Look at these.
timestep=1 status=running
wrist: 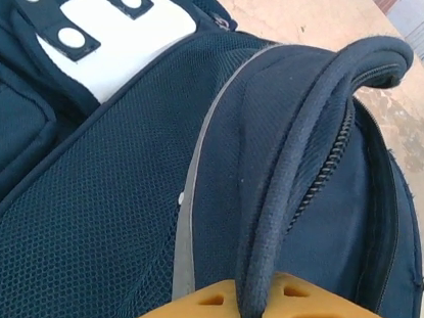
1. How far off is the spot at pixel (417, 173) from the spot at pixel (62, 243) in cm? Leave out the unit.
42.4
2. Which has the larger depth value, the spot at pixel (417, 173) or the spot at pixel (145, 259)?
spot at pixel (417, 173)
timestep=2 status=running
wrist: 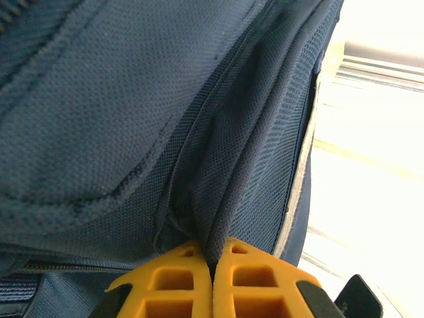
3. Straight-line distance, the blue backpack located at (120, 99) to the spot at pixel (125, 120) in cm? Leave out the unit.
0.5
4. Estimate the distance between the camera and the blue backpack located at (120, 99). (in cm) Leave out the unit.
6.2
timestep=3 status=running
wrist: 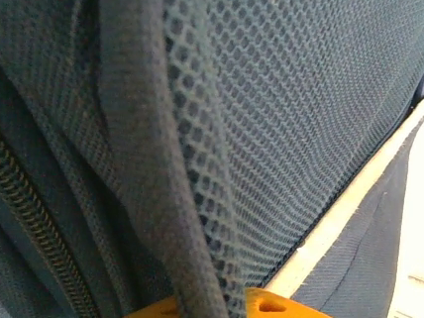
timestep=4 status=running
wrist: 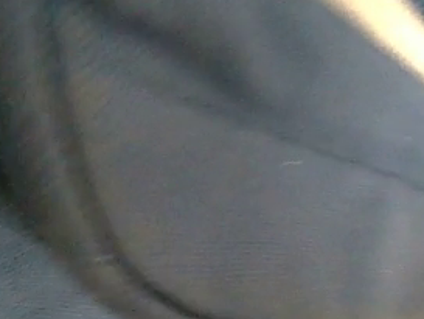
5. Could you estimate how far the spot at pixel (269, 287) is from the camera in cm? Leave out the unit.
9.8
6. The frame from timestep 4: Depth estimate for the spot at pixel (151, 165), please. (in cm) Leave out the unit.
8.0
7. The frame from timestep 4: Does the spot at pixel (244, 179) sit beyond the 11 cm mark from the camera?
no
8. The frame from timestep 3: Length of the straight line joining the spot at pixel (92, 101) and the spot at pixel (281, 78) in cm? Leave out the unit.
3.7
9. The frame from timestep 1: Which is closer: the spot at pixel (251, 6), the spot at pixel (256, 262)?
spot at pixel (256, 262)
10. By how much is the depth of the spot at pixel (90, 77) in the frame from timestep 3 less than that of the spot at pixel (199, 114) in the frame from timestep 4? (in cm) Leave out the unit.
2.4
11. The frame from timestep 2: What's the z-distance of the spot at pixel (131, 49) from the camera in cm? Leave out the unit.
6.2
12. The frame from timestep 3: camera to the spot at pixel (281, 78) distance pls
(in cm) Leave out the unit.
7.7
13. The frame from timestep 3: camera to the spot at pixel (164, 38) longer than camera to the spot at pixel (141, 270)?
no
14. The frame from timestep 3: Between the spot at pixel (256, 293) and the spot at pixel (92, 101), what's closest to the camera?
spot at pixel (92, 101)
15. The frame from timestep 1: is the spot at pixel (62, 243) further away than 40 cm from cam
no
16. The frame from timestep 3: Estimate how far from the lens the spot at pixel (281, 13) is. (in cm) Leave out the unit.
6.9
